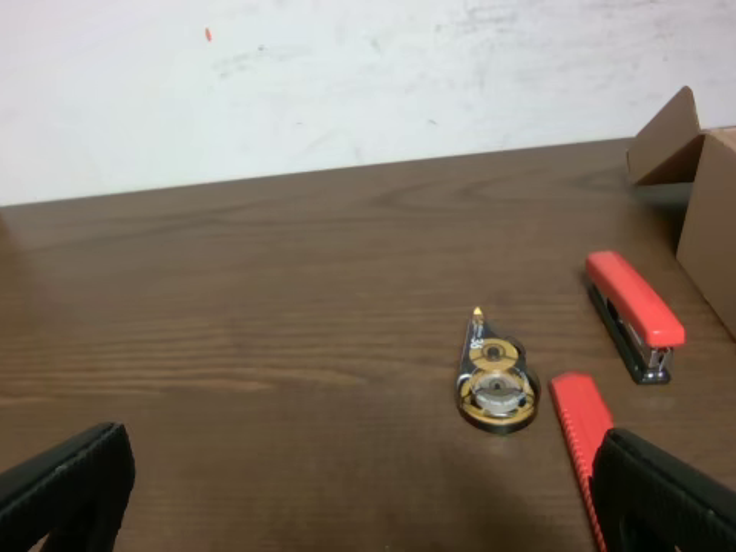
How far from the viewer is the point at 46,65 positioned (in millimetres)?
553

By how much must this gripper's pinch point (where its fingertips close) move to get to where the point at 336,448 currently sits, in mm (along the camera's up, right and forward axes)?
(-63, -15, 185)

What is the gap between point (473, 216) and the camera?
1.552 ft

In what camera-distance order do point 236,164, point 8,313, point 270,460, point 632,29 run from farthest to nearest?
point 236,164 → point 632,29 → point 8,313 → point 270,460

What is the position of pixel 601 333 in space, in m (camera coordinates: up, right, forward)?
(-0.038, 0.153, 0.327)

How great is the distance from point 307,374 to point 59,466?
259mm

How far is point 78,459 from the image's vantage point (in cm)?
7.8

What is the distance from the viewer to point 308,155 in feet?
1.998

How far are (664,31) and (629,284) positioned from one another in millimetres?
369

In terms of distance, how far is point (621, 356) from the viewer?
306 mm

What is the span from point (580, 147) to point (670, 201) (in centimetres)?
15.0

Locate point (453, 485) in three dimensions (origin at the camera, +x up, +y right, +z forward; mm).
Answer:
(-107, 43, 254)

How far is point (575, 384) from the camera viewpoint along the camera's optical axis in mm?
283

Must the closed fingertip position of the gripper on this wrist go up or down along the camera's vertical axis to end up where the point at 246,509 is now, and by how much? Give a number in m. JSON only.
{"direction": "down", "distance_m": 0.088}

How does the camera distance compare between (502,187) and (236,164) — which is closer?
(502,187)

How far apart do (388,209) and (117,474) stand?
1.434ft

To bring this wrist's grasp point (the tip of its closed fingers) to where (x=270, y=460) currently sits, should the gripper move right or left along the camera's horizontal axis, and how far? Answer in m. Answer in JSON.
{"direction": "left", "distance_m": 0.052}

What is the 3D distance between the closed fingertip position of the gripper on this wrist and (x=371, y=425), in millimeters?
202

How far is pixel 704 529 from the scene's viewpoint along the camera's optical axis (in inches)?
2.60

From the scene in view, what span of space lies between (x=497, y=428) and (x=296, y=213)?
329mm

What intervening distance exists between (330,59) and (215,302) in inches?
11.90

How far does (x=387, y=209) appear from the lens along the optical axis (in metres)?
0.510

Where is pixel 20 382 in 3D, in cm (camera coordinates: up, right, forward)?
(-7.9, -25.7, 36.0)

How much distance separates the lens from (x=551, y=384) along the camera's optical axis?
288 mm

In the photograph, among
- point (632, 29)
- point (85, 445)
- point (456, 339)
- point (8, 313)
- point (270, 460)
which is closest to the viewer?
point (85, 445)

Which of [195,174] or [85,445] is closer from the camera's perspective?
[85,445]

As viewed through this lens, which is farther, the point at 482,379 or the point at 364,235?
the point at 364,235
